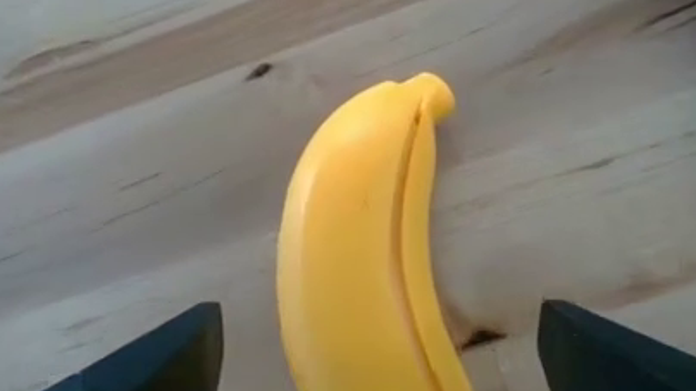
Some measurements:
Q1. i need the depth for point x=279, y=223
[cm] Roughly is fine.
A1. Approximately 15 centimetres.

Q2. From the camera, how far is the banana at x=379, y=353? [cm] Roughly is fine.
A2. Approximately 12 centimetres.

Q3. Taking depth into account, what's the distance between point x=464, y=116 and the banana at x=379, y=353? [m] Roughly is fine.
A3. Approximately 0.07 metres.

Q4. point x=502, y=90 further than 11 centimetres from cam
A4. Yes.

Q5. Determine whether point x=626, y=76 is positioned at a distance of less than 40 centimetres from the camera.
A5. Yes.

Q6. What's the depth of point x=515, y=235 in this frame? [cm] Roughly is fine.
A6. Approximately 15 centimetres.

